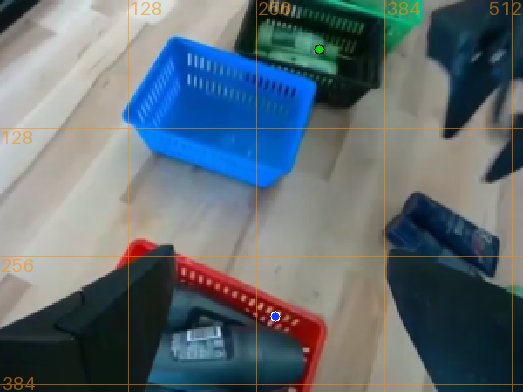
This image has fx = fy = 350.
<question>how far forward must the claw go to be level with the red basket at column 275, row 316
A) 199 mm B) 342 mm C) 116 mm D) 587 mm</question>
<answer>C) 116 mm</answer>
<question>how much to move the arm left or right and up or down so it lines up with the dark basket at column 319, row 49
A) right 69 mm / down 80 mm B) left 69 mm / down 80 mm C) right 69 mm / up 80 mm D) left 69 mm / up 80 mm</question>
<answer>C) right 69 mm / up 80 mm</answer>
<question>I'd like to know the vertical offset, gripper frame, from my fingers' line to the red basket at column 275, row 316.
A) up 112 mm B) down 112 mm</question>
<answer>B) down 112 mm</answer>
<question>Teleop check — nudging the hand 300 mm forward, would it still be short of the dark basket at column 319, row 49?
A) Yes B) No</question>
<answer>A) Yes</answer>
